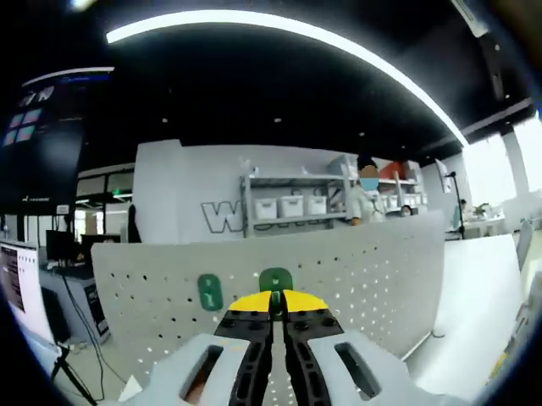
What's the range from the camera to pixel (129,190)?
From the viewpoint of this photo, pixel (129,190) is 2.67 m away.

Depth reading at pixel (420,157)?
The distance between the lens and pixel (420,157) is 3.75 m.

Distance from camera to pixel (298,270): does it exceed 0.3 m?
No

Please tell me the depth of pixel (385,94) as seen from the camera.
The z-distance from the camera to pixel (385,94) is 1.82 m.

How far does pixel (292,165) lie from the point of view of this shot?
From the lens, pixel (292,165) is about 3.04 m away.

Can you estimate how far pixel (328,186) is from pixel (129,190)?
The vector from pixel (129,190) to pixel (328,186) has a length of 3.78 m.

